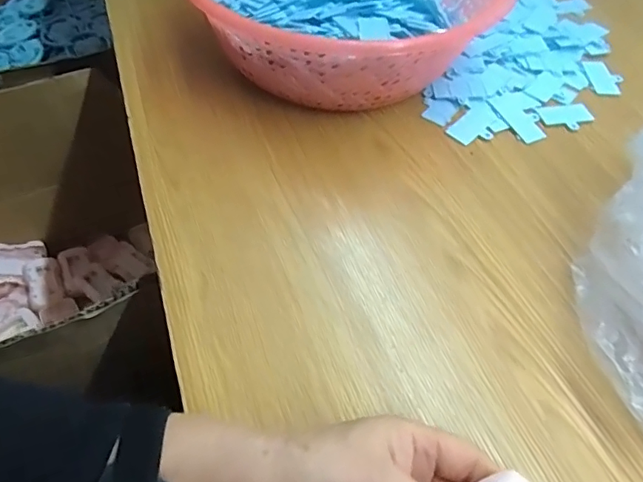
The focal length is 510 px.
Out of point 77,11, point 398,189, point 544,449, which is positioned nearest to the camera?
point 544,449

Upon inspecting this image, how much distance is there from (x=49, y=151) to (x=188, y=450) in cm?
64.5

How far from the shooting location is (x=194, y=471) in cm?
23.9

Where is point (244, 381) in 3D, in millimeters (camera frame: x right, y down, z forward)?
(-53, 93, 346)

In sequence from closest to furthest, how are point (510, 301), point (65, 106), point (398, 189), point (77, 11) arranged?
point (510, 301)
point (398, 189)
point (65, 106)
point (77, 11)

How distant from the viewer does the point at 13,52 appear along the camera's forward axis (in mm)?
1088

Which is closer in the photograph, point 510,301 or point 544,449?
point 544,449

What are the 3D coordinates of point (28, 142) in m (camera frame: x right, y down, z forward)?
(-0.442, -0.148, 0.712)

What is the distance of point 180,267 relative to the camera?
1.295ft

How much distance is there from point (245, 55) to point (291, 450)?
0.353 m

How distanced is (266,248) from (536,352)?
0.207 metres

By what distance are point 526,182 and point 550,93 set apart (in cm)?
13.8

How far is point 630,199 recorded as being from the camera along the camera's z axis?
397 mm

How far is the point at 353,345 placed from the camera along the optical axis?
368mm

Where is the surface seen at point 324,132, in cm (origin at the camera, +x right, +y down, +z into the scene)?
(0.2, -10.9, 50.2)

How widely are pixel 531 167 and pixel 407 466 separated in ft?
1.094

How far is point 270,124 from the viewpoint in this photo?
0.498 meters

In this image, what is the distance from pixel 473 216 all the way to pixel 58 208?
2.158 feet

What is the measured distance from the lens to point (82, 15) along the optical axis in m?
1.180

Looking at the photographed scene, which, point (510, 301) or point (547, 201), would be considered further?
point (547, 201)

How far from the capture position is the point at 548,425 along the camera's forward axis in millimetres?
356

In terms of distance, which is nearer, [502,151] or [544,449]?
[544,449]

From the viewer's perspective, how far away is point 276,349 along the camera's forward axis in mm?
359
